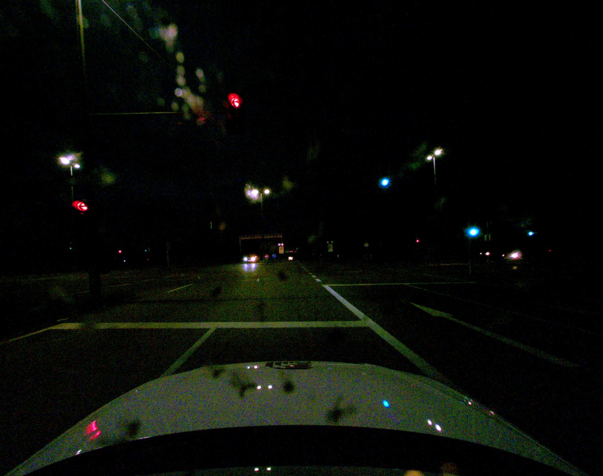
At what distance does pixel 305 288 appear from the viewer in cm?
1250

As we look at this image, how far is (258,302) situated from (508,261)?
96.2 ft

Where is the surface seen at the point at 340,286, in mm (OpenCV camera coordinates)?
(1776, 2189, 12862)

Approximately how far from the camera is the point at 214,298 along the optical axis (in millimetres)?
9961

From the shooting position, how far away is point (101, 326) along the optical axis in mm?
5974

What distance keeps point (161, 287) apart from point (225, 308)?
7.51 metres

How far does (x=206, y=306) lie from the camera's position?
27.1 feet

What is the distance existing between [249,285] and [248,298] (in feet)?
13.9

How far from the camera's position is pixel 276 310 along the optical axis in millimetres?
7533

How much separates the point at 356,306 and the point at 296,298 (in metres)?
2.44

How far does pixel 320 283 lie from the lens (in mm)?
14143

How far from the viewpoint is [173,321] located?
6.43 m

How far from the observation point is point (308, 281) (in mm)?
15553

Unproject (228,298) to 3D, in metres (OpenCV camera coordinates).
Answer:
(-2.59, 2.12, 9.78)

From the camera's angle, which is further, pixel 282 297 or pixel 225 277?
pixel 225 277

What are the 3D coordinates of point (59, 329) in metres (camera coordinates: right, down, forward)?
(-5.19, 1.94, 5.68)

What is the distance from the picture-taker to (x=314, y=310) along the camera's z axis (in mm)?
7468

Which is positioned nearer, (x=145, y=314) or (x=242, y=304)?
(x=145, y=314)

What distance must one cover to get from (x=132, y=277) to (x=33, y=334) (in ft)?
58.7

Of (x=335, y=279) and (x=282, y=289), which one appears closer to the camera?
(x=282, y=289)

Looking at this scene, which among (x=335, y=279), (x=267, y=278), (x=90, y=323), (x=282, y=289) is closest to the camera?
(x=90, y=323)

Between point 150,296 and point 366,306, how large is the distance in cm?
805

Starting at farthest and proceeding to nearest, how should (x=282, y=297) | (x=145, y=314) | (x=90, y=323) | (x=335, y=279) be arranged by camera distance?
(x=335, y=279) → (x=282, y=297) → (x=145, y=314) → (x=90, y=323)
